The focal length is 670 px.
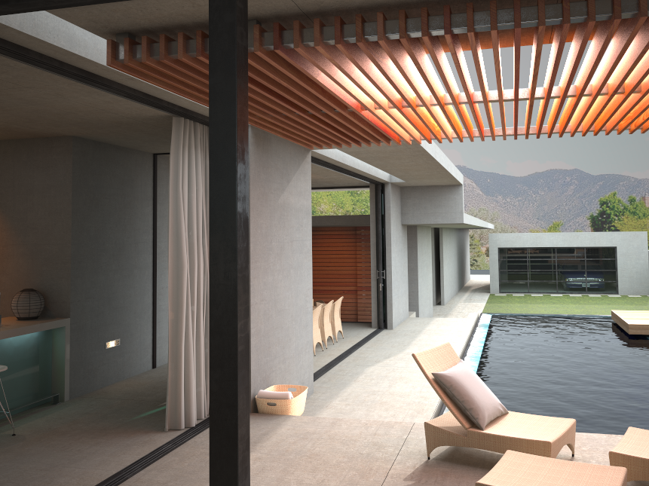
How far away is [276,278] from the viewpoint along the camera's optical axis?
303 inches

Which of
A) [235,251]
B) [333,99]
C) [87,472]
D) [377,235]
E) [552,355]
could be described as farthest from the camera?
[377,235]

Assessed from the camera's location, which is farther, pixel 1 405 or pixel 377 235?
pixel 377 235

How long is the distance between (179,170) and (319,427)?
9.06ft

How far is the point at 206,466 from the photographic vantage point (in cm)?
540

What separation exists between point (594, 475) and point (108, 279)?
5967mm

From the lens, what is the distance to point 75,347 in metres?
7.66

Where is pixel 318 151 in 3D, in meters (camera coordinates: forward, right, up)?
(9.38, -0.09, 1.31)

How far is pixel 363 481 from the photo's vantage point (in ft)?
16.5

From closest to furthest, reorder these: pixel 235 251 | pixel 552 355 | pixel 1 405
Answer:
pixel 235 251 → pixel 1 405 → pixel 552 355

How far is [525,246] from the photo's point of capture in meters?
30.5

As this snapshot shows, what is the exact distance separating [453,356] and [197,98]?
3.15m

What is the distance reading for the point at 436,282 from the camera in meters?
26.2

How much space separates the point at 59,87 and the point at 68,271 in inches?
119

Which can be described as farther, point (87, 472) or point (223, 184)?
point (87, 472)

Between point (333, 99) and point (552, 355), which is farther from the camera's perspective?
point (552, 355)

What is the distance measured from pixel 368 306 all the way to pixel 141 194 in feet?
37.9

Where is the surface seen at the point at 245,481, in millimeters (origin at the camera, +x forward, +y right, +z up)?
(2736, -314, -946)

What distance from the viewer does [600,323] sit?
1544cm

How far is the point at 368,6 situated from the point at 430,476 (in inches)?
137

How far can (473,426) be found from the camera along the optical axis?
5371 mm

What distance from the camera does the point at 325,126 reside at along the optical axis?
234 inches

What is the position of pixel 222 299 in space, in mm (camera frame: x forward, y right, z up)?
(2680, -404, -223)
